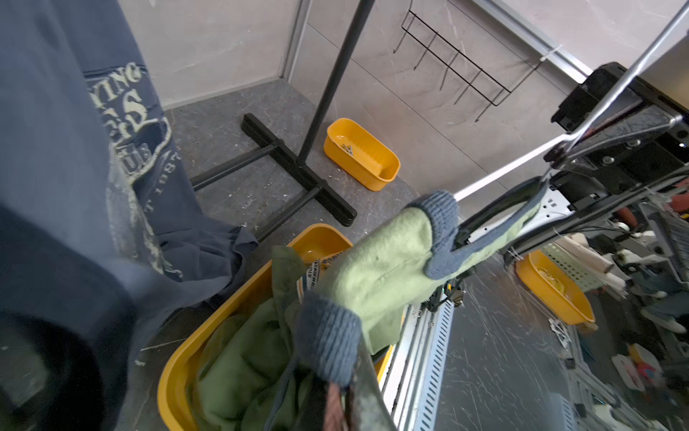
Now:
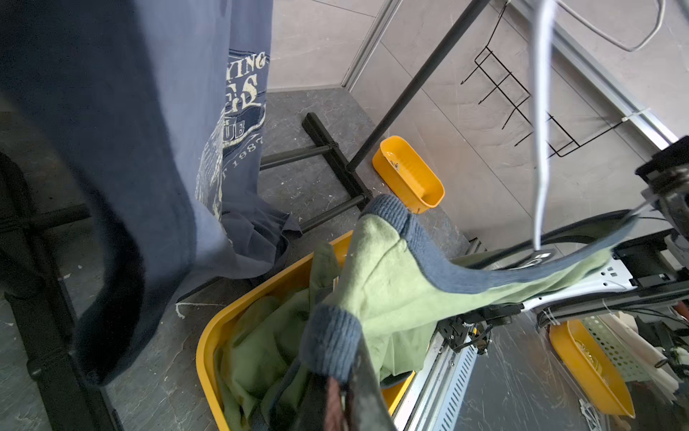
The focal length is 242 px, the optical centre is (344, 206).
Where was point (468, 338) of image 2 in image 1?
[444, 296]
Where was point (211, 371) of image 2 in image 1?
[185, 409]
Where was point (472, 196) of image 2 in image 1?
[427, 160]
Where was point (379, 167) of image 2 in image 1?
[332, 153]
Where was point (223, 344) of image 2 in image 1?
[192, 379]
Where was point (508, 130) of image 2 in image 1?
[446, 90]
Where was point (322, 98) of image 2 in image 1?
[259, 95]
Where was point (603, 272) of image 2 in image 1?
[545, 205]
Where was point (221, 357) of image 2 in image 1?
[192, 393]
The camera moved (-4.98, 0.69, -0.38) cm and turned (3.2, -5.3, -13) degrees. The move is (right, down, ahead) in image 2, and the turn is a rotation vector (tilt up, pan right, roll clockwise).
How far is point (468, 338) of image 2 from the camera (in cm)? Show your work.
In image 1: (444, 296)
Lens distortion: small, but non-square pixels can throw off triangulation
Depth by eye ≈ 59.4 cm
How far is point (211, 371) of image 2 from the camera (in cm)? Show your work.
In image 1: (185, 409)
Lens distortion: small, but non-square pixels can throw off triangulation
Depth by eye ≈ 29.8 cm
